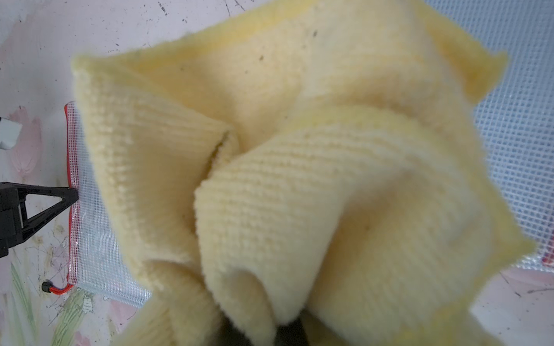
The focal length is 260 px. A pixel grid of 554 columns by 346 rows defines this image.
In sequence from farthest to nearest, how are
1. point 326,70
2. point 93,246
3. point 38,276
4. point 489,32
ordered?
point 38,276 > point 93,246 > point 489,32 > point 326,70

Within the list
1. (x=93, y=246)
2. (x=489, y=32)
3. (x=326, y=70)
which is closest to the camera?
(x=326, y=70)

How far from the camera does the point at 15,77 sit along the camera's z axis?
0.38 m

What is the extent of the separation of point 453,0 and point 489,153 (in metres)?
0.10

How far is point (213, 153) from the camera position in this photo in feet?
0.24

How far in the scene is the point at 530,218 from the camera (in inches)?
7.28

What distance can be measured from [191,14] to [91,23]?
0.542ft

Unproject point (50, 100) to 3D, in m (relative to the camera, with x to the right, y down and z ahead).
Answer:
(-0.337, -0.101, 0.354)

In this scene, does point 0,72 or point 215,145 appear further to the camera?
point 0,72

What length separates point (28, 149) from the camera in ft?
1.27

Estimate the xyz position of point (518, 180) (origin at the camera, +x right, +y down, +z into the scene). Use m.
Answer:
(0.157, 0.003, 0.184)

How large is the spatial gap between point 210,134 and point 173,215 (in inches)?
0.88

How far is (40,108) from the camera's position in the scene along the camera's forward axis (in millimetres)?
365

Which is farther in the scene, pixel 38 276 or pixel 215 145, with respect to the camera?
pixel 38 276

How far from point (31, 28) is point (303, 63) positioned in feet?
1.70

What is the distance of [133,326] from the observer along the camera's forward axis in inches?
2.84

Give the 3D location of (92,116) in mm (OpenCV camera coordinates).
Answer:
(-41, -12, 53)

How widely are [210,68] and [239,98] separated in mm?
11

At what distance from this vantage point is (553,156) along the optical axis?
0.18 metres

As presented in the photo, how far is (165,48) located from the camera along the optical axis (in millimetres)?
67

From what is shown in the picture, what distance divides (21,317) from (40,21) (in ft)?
1.52

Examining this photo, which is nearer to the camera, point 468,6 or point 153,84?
point 153,84

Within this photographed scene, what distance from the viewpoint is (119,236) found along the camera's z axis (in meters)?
0.06
